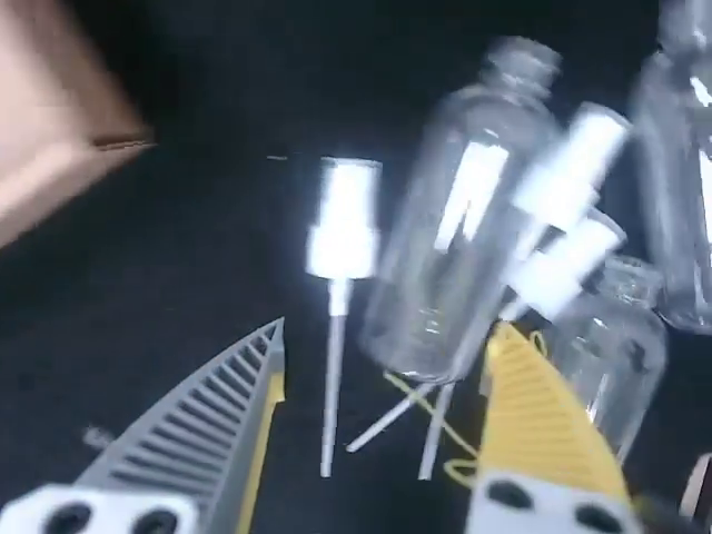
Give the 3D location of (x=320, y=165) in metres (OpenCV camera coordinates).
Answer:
(-0.008, -0.037, 0.195)

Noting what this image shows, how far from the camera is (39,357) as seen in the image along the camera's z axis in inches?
8.52

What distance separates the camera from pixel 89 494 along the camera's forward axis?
0.071 metres

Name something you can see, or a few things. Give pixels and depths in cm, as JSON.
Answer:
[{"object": "bottle", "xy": [456, 234], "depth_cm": 19.0}]

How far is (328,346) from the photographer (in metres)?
0.214

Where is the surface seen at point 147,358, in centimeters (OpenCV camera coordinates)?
(-8.3, 4.2, 21.5)

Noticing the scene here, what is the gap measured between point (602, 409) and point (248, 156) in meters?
0.176

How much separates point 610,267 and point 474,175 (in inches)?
2.70

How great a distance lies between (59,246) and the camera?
8.05 inches

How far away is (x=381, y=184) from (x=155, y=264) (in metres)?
0.096

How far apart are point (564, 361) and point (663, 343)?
0.041 metres

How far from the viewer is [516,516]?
73mm

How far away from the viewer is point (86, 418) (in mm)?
224

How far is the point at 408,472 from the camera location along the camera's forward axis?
0.230 m

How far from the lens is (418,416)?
224mm
